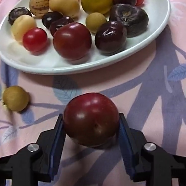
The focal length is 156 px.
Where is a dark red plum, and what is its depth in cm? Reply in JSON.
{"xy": [91, 119], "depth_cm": 9.8}
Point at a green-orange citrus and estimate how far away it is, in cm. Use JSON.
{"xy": [97, 1], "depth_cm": 18.6}
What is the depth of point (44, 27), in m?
0.22
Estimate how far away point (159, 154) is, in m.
0.07
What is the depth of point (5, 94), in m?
0.14
